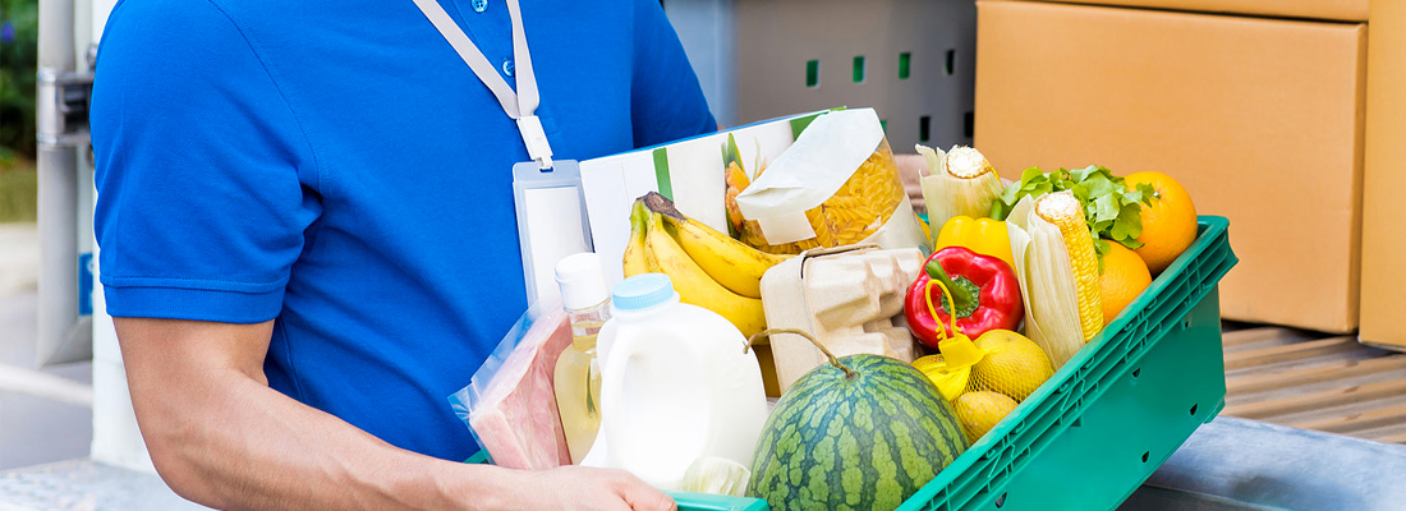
Q1. Out of the packaged meat in plastic bag and the bag of pasta at 826,192, which one is the farther away?
[a] the packaged meat in plastic bag
[b] the bag of pasta
A1. b

Q2. how wide is the corn husk at 1044,284, more than 0.13m?
[a] No
[b] Yes
A2. a

Q3. For a two-finger grasp, how wide is the bag of pasta at 826,192?
[a] 0.60m
[b] 0.06m
[c] 0.14m
[d] 0.29m
A3. c

Q4. What's the spatial distance between the bag of pasta at 826,192 and the packaged meat in plastic bag at 520,394?
[a] 1.25m
[b] 0.44m
[c] 2.12m
[d] 0.74m
A4. b

